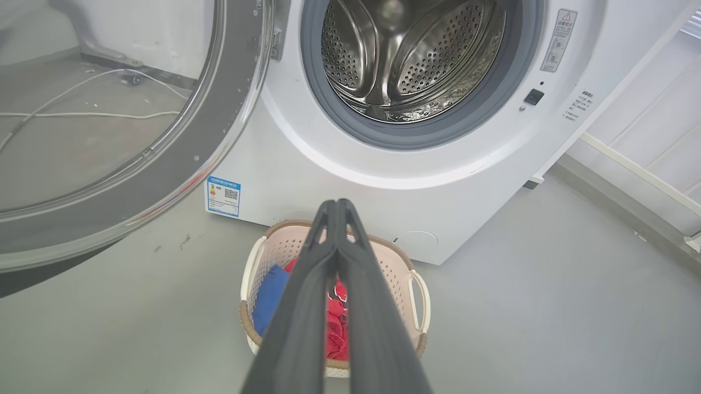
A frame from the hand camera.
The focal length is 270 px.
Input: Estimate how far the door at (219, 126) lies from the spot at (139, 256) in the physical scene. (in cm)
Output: roughly 42.3 cm
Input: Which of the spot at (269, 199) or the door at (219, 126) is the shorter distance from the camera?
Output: the door at (219, 126)
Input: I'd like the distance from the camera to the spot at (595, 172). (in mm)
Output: roughly 1654 mm
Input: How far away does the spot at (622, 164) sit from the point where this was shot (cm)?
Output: roughly 154.0 cm
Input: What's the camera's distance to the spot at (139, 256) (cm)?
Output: roughly 53.4 cm
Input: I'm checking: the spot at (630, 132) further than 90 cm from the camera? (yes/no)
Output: yes
